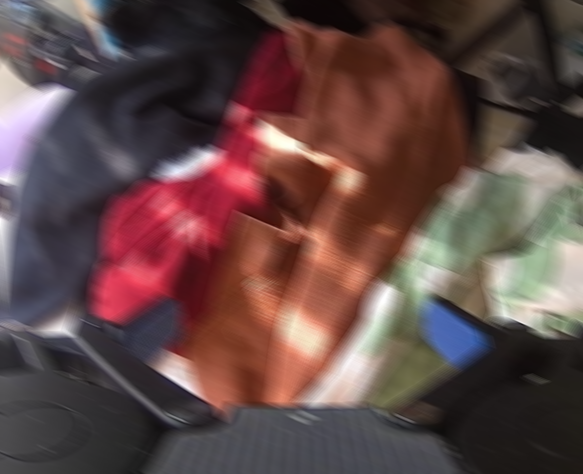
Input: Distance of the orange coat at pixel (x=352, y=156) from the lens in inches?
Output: 13.1 inches
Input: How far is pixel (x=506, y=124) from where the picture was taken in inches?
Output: 17.4 inches
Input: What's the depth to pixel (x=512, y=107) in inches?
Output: 19.2 inches
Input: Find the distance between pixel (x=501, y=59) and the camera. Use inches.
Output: 33.0 inches
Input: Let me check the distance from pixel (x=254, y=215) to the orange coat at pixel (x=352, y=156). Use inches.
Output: 4.1 inches
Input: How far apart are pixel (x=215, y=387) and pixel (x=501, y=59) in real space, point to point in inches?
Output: 39.9 inches
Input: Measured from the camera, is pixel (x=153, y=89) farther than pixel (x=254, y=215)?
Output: yep
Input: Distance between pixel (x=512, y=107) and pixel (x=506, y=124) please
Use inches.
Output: 3.1 inches
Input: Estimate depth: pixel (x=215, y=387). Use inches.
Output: 12.6 inches
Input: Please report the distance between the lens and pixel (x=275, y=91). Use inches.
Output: 15.1 inches
